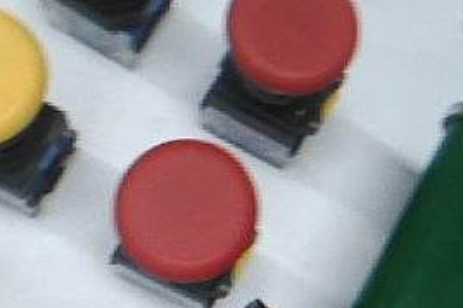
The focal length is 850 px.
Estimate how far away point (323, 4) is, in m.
0.242
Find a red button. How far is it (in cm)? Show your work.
Location: (294, 16)
Edge pixels: (228, 28), (356, 28)
Size in the image = 356 - 228 = 128 px
Real size: about 3.6 cm
Distance from the camera = focal length * real size / size in the image = 850 * 3.6 / 128 = 23.9 cm
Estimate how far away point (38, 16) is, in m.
0.303
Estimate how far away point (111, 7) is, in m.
0.272
